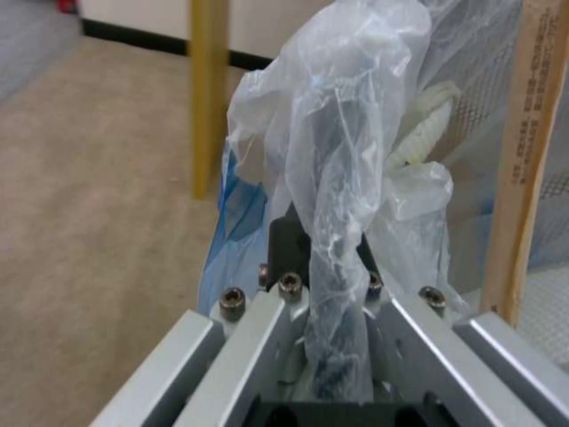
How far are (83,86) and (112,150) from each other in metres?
0.329

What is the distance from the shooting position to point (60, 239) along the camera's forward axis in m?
0.575

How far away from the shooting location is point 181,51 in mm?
1178

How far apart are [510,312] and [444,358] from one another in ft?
0.274

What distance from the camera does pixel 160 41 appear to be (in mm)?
1169

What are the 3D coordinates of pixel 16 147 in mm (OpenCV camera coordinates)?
(-670, -122, 714)

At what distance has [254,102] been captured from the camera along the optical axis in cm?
14.7

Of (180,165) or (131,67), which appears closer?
(180,165)

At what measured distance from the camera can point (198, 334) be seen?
0.260 ft

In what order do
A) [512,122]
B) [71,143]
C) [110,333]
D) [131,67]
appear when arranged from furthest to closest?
[131,67], [71,143], [110,333], [512,122]

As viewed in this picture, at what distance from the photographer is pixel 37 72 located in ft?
3.064

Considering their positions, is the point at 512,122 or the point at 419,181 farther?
the point at 419,181

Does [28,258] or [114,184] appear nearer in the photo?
[28,258]

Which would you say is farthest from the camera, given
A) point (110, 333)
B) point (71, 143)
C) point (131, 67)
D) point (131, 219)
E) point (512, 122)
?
point (131, 67)

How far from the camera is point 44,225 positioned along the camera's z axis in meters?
0.590

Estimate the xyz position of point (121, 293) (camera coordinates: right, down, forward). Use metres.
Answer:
(-0.303, 0.111, 0.533)

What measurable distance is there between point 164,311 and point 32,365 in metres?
0.194

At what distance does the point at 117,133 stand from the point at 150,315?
50.4 centimetres

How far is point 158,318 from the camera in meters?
0.515

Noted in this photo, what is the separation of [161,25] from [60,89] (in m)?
0.416

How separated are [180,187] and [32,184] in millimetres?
321

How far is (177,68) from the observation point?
3.766ft

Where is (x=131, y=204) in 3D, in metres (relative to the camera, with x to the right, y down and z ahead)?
(-0.356, -0.016, 0.669)
